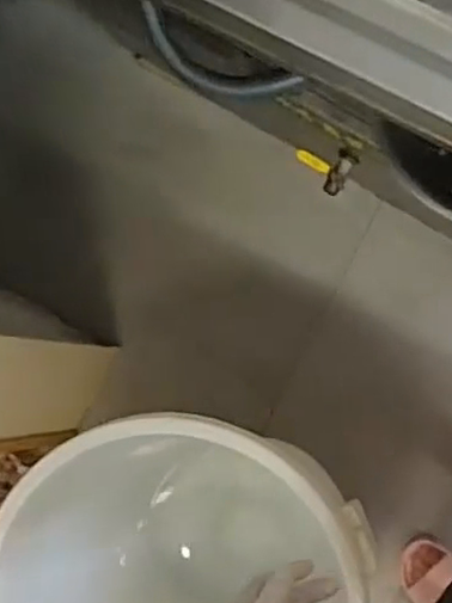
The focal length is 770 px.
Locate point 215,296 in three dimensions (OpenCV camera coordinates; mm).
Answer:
(-14, -4, 1374)

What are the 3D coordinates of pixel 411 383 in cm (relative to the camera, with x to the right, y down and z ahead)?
(33.0, 14.6, 132.5)

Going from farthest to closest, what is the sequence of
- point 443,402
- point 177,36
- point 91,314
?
point 91,314
point 443,402
point 177,36

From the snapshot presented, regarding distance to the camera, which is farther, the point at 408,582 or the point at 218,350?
the point at 218,350

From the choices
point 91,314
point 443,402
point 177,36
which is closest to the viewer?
point 177,36

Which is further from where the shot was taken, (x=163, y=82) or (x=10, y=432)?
(x=163, y=82)

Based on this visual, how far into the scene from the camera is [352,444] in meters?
1.330

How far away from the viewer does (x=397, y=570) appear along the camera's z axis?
1251 millimetres

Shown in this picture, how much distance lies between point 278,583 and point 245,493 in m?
0.757

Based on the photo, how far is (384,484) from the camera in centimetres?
130.9

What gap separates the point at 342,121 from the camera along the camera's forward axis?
3.543 feet

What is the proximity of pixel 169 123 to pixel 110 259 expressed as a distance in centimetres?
26.4

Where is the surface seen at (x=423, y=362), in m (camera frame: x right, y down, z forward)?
(0.350, 0.108, 1.322)

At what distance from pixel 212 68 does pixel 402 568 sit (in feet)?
2.792

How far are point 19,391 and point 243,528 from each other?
1.397 ft

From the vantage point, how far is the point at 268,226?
135.2 centimetres

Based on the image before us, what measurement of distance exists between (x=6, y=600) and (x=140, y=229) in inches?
27.19

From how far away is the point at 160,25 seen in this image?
113.4 cm

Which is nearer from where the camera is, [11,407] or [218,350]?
[11,407]

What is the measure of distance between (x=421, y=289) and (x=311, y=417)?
297 mm

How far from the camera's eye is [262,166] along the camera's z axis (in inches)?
52.63

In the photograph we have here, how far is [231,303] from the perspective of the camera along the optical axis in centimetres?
136.9

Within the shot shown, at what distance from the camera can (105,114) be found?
142.5cm
